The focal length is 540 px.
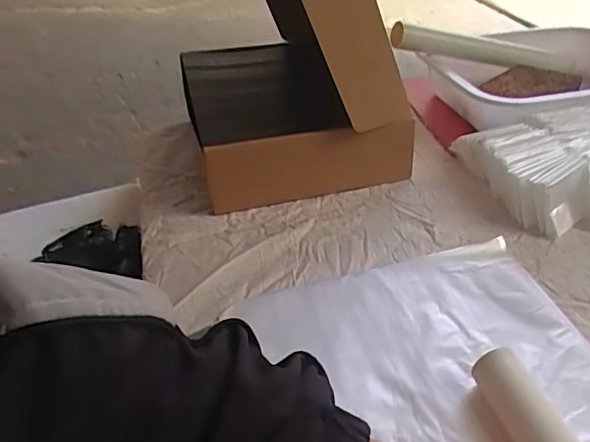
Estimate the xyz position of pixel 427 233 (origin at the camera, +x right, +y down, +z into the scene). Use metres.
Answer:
(0.150, 0.014, 0.593)

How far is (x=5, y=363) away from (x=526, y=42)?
0.938 m

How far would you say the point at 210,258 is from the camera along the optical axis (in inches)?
23.45

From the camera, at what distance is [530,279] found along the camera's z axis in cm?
51.6

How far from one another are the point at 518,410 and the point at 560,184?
0.966 ft

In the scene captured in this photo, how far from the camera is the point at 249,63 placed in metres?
0.847

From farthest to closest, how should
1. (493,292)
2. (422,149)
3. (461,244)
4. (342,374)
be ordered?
(422,149) > (461,244) > (493,292) > (342,374)

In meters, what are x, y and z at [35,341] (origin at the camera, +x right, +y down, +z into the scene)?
(-0.095, 0.045, 0.211)

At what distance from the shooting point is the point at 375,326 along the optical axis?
480mm

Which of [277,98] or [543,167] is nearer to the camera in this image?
[543,167]

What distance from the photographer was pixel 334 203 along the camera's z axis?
0.655 meters

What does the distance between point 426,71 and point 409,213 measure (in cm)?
39.8

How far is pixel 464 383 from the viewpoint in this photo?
17.00 inches

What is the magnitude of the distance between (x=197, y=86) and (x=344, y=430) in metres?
0.645

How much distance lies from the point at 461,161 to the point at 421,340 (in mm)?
342

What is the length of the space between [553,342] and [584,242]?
0.171m

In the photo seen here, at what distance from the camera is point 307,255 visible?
1.909 ft

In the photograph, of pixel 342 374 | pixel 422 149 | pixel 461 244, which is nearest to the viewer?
pixel 342 374

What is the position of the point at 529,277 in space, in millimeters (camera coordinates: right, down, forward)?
(237, 56, 519)

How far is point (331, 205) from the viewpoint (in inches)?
25.64

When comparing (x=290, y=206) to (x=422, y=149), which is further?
(x=422, y=149)

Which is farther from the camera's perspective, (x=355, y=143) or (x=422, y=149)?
(x=422, y=149)

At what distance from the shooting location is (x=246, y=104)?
808 mm
